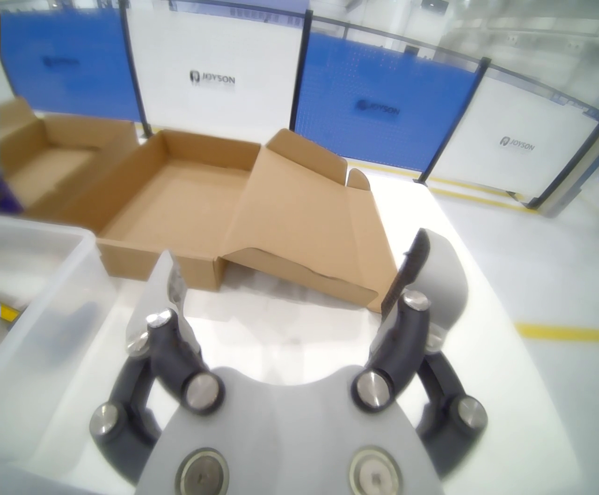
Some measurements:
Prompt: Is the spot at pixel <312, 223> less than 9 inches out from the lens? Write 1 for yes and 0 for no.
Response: 0

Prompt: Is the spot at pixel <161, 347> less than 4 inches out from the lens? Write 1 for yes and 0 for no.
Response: 1

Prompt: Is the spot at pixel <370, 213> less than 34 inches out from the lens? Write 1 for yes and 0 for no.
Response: 1

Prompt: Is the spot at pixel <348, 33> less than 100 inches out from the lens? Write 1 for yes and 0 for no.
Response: 1

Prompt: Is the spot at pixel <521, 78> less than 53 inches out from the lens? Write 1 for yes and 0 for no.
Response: 0

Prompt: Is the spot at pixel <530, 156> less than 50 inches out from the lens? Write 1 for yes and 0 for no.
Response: 0

